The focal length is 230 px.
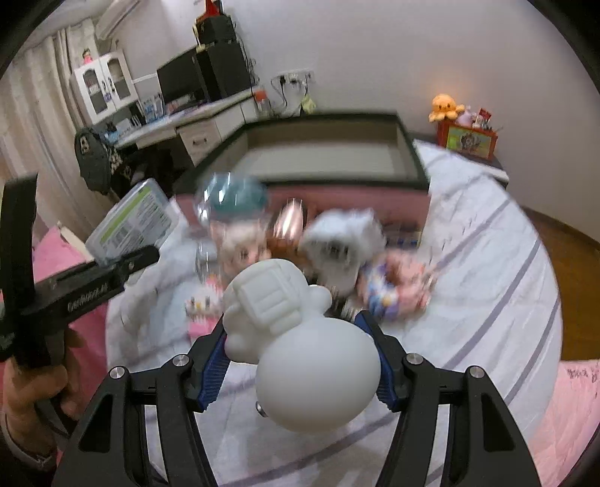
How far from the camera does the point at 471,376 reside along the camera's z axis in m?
0.057

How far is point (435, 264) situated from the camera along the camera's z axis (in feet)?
0.575

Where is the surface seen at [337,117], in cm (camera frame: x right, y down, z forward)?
(7.1, -23.7, 33.7)

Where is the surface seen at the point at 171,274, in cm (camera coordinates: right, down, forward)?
(-13.2, 1.9, 22.3)

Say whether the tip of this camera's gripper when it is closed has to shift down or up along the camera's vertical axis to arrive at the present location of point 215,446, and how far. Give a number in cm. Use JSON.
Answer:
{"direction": "down", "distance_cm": 9.1}

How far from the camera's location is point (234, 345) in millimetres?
88

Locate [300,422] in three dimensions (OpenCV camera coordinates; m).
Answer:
(0.002, 0.056, 0.063)

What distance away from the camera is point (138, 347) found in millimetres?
169

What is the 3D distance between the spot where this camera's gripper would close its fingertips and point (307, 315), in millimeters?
42

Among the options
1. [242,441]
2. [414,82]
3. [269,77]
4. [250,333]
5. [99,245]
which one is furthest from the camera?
[269,77]

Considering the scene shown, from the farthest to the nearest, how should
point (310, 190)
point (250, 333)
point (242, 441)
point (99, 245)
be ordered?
point (310, 190)
point (99, 245)
point (242, 441)
point (250, 333)

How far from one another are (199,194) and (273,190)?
2.76 inches

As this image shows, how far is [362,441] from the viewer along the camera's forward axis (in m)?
0.102

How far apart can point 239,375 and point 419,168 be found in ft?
0.771

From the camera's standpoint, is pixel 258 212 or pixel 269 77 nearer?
pixel 258 212

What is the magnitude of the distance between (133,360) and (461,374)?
241mm

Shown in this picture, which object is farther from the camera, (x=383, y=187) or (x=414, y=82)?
(x=414, y=82)

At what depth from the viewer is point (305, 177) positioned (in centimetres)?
19.6

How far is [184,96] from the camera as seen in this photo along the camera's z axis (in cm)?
127.3

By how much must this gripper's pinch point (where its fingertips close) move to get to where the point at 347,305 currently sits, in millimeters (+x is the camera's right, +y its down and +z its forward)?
(37, -1, 36)

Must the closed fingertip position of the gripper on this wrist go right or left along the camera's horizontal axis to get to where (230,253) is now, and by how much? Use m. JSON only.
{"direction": "left", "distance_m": 0.048}

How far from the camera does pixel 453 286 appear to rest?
0.158 metres

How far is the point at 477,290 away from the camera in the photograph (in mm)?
148

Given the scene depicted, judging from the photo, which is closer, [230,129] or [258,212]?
[258,212]

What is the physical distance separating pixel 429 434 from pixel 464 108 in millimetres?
1325

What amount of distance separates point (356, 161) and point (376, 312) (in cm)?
23.7

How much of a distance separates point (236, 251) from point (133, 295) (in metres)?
0.158
